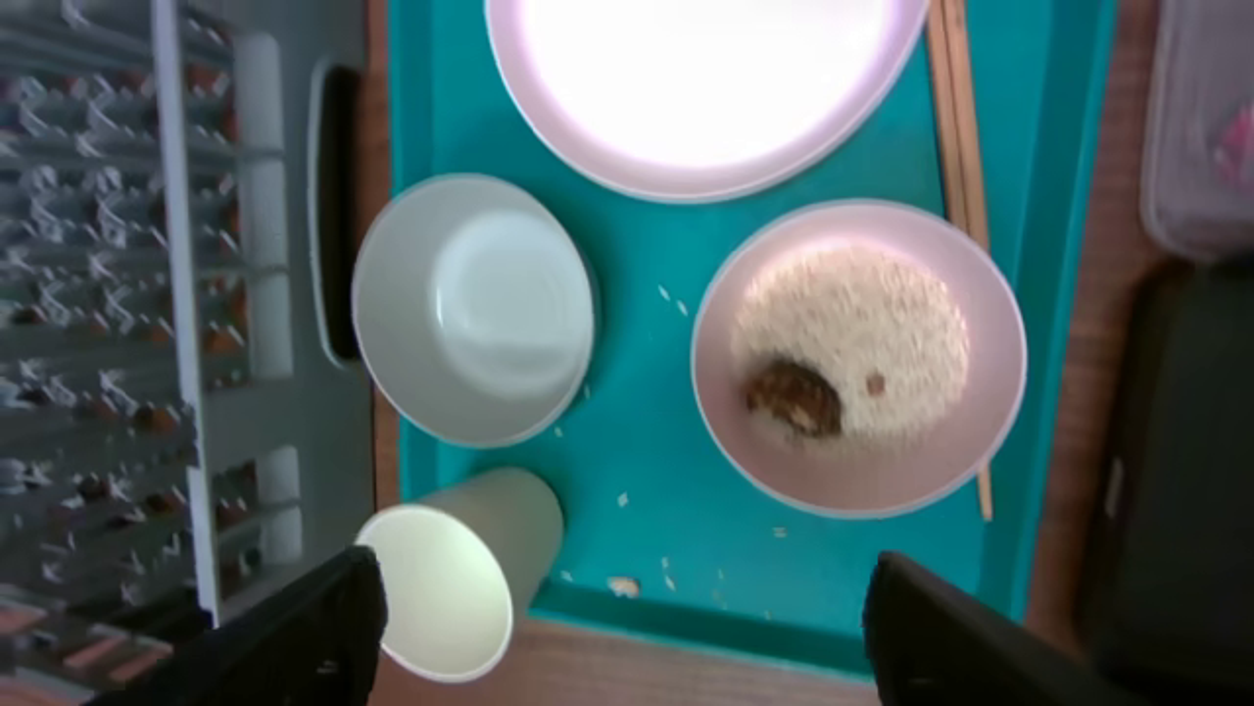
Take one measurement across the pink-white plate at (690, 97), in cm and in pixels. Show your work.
True size ≈ 15.6 cm
Edges: (514, 100), (880, 100)
Size in pixels = 880 - 514 = 366 px
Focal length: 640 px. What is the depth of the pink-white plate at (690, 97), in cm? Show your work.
Depth = focal length · true size / size in pixels = 640 · 15.6 / 366 = 27.3 cm
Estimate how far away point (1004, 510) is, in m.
0.267
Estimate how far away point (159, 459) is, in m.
0.377
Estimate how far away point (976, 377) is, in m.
0.250
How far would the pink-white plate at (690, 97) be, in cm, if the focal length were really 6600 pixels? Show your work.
Depth = focal length · true size / size in pixels = 6600 · 15.6 / 366 = 281.3 cm
